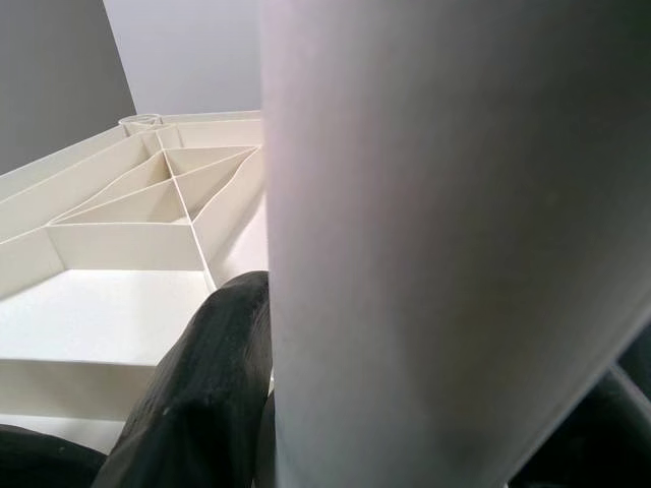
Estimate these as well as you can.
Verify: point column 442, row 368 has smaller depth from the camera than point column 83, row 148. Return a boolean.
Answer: true
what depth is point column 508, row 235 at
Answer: 5.3 cm
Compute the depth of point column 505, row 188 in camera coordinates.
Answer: 5.1 cm
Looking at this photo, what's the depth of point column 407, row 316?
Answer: 6.0 cm
